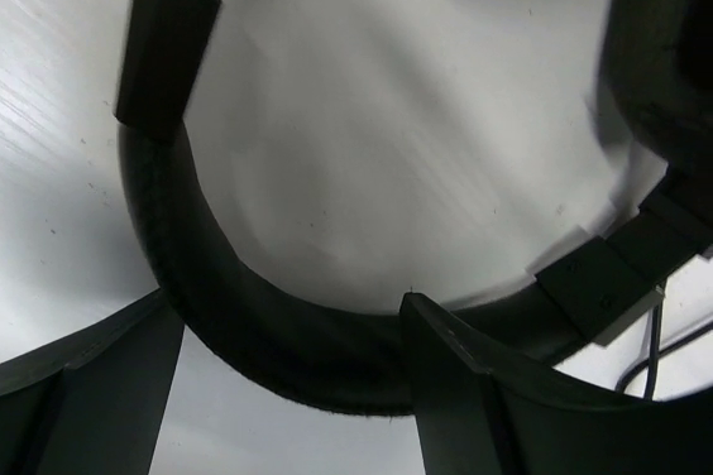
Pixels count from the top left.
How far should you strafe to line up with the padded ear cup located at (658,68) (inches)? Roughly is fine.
4 to the right
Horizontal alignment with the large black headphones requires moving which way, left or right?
right
